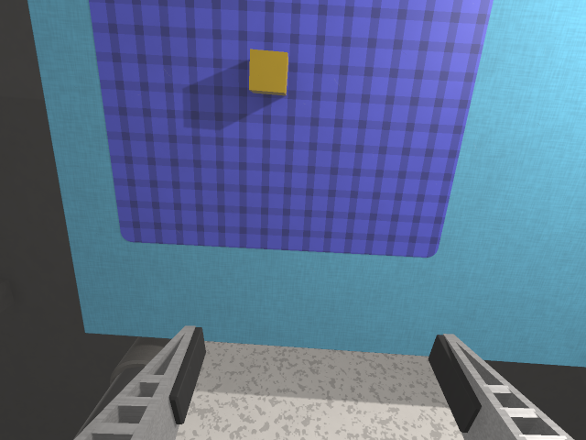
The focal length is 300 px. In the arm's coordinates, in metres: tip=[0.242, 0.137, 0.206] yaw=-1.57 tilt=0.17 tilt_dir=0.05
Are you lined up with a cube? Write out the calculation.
Cube: at (268, 71)
Going straight down, the gripper lands at: (302, 180)
Error right in the image: about -0.036 m
Error up in the image: about 0.103 m
Image right, in the arm's axes = (cos(yaw), sin(yaw)) = (cos(-1.57), sin(-1.57)) = (0.001, -1.000)
Image up, in the arm's axes = (-sin(yaw), cos(yaw)) = (1.000, 0.001)
Move = error right * image right + error up * image up = -0.036 * (0.001, -1.000) + 0.103 * (1.000, 0.001) = (0.103, 0.036) m
Goal = tip + move = (0.242, 0.137) + (0.103, 0.036) = (0.345, 0.173) m
Length of the move = sqrt(0.103^2 + 0.036^2) = 0.109 m
Lined up (within 0.02 m)? 0.109 >= 0.02, so no
